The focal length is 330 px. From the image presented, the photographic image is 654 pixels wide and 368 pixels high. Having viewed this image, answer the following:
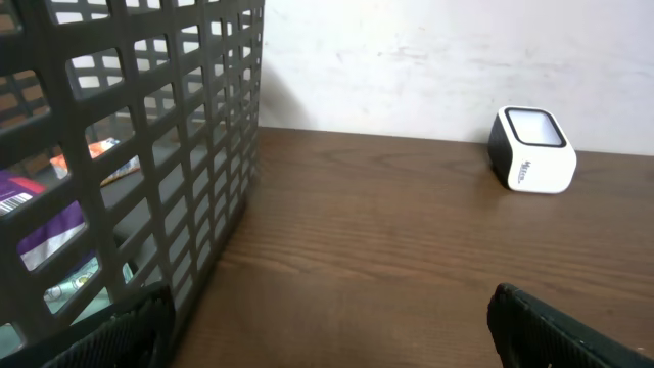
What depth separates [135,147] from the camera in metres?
0.146

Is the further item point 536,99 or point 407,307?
point 536,99

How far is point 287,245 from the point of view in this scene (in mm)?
352

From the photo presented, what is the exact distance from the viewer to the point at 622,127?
577 millimetres

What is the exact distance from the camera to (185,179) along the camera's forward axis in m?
0.203

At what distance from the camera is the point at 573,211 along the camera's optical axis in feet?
1.431

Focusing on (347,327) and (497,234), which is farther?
(497,234)

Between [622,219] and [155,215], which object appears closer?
[155,215]

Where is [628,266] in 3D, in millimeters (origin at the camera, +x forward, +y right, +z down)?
(352, 321, 87)

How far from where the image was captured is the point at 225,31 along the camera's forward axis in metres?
0.223

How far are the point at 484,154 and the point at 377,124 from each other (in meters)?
0.192

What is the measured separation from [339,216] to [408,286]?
0.122 meters

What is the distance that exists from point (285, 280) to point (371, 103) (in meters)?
0.378

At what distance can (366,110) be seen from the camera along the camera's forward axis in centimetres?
59.4

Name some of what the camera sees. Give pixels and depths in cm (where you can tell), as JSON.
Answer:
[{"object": "purple packet", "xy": [63, 223]}, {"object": "basket wall", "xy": [185, 153], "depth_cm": 19.6}]

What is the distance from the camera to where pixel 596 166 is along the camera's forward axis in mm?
556

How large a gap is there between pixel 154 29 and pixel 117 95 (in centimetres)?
3.8

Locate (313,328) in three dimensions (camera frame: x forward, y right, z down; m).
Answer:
(0.271, -0.013, 0.117)
